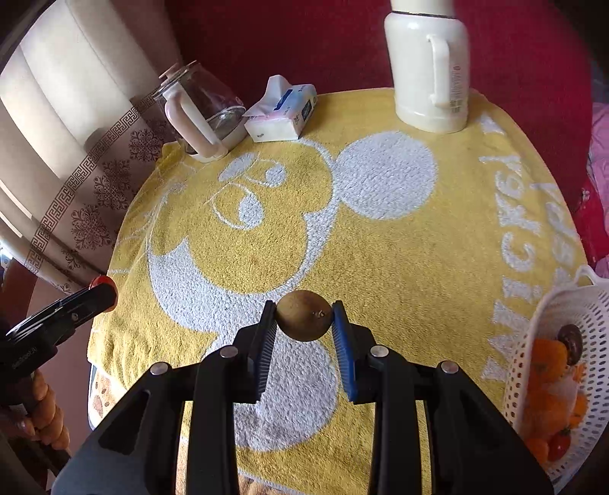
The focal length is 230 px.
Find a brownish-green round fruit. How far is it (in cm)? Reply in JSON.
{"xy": [303, 315], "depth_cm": 11.1}
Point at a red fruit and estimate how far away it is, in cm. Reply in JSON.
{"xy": [102, 279], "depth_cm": 13.0}
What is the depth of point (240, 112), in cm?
41.1
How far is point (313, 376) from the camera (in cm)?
18.7
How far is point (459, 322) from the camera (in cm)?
16.6
